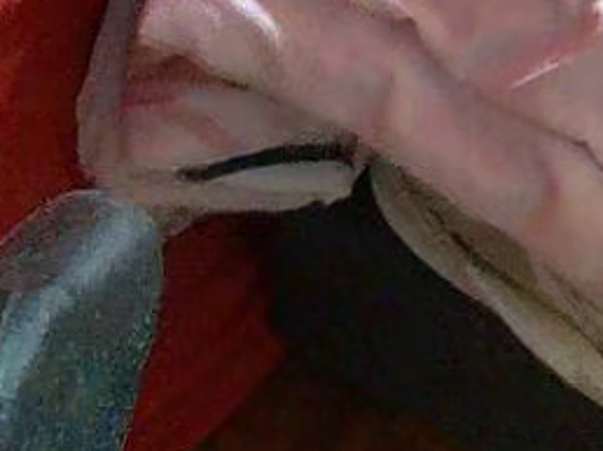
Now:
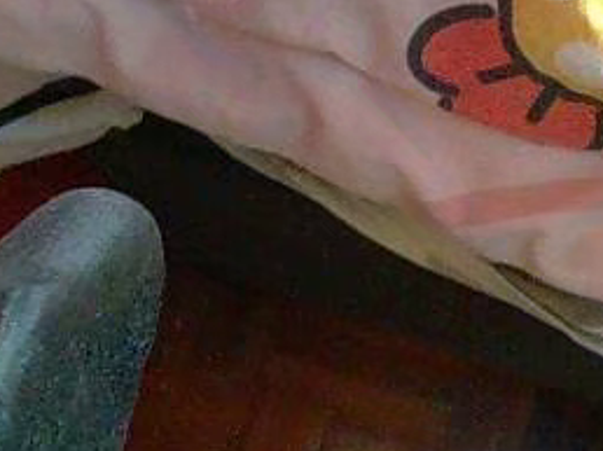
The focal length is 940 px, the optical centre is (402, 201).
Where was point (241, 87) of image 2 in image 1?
[492, 163]
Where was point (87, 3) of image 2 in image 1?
[383, 69]
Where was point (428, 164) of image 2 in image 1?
out of view
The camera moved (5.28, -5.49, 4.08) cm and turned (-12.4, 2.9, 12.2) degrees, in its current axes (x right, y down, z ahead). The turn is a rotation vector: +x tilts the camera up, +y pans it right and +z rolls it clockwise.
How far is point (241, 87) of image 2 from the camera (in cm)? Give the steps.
Match in image 1: (492, 163)
Lens distortion: small
Corrected for the turn = (492, 163) rotated by (12.4, -2.9, -12.2) degrees = (414, -58)
Shift in x = 414 - 241 = 173 px
Pixels from centre = 414 - 402 = 12 px
Depth = (focal length * move right - pixels from centre * move ahead) / shift = (940 * 5.28 - 12 * 4.08) / 173 = (4963.2 - 48.96) / 173 = 4914.24 / 173 = 28.4 cm
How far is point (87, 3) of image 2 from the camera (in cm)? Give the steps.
Match in image 1: (383, 69)
Lens distortion: small
Corrected for the turn = (383, 69) rotated by (12.4, -2.9, -12.2) degrees = (281, -135)
Shift in x = 281 - 87 = 194 px
Pixels from centre = 281 - 402 = -121 px
Depth = (focal length * move right - pixels from centre * move ahead) / shift = (940 * 5.28 - (-121) * 4.08) / 194 = (4963.2 - (-493.68)) / 194 = 5456.88 / 194 = 28.1 cm
